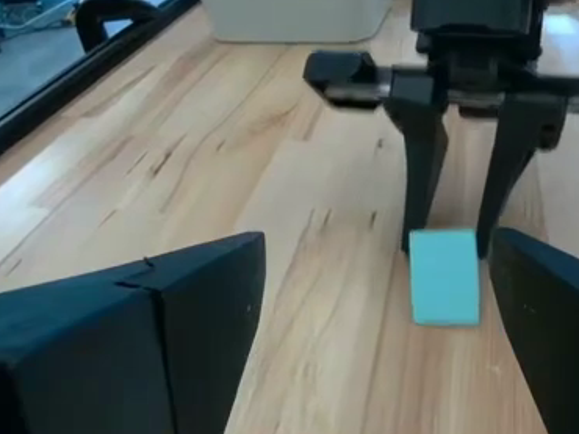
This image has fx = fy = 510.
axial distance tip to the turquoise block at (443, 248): 0.113 m
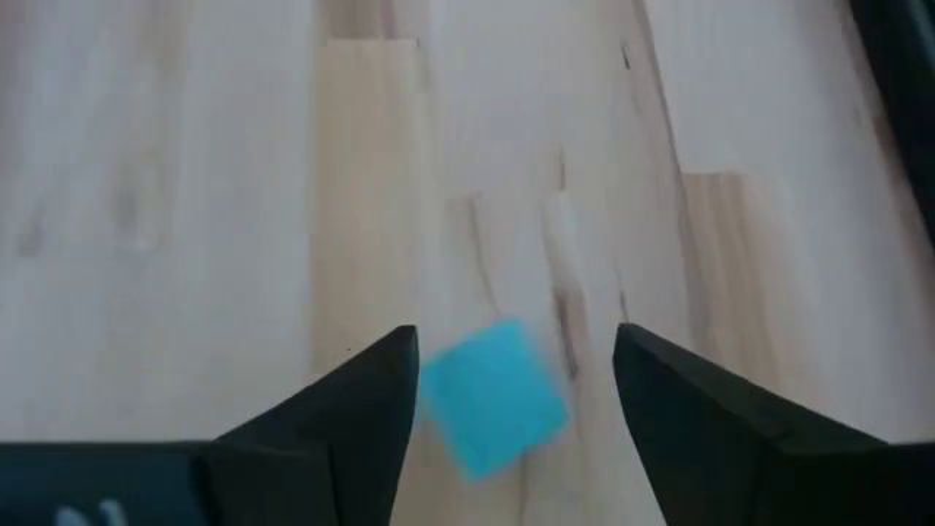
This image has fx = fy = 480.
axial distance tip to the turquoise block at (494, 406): 0.021 m
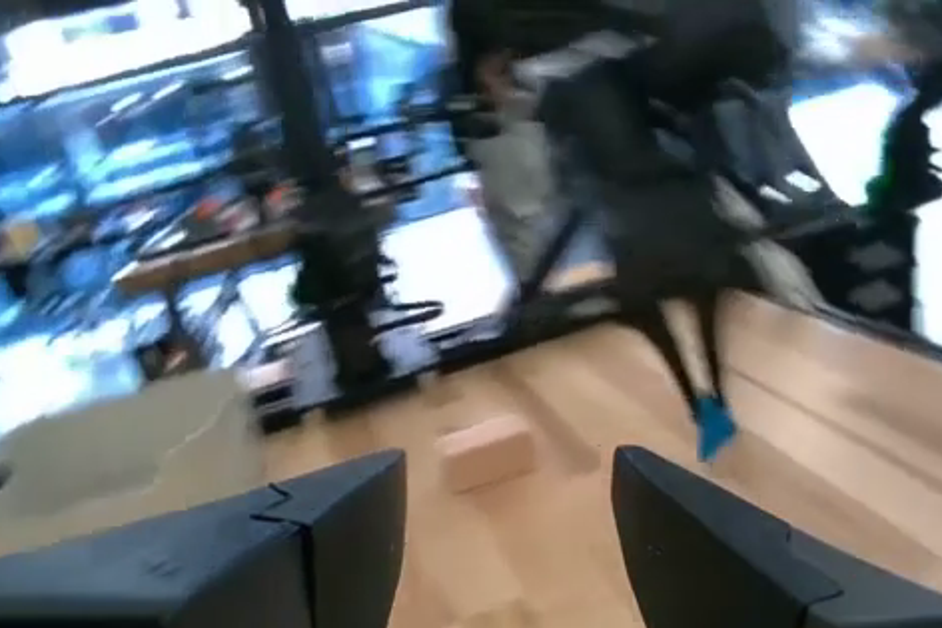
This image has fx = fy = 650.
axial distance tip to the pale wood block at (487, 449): 0.277 m
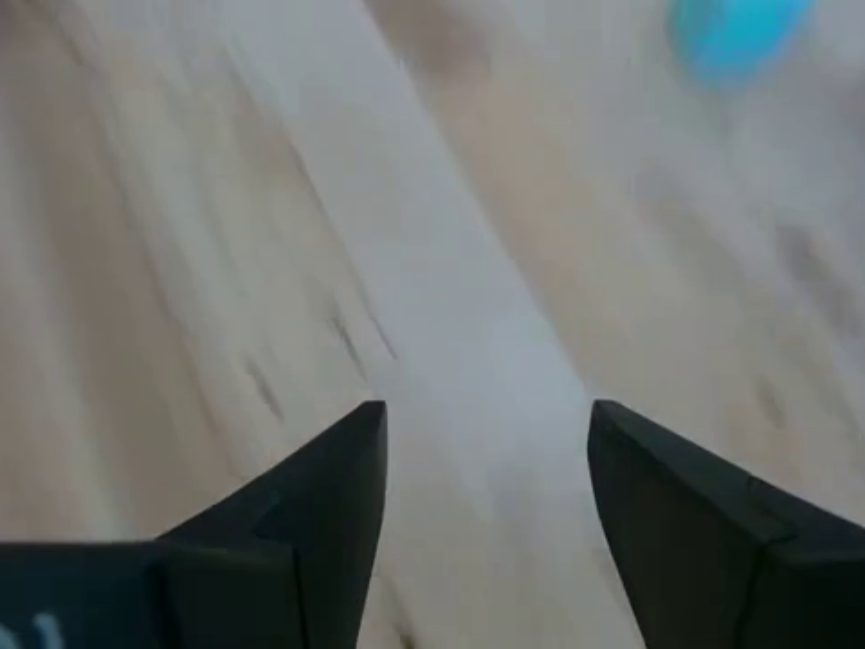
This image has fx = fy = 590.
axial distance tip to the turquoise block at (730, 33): 0.114 m
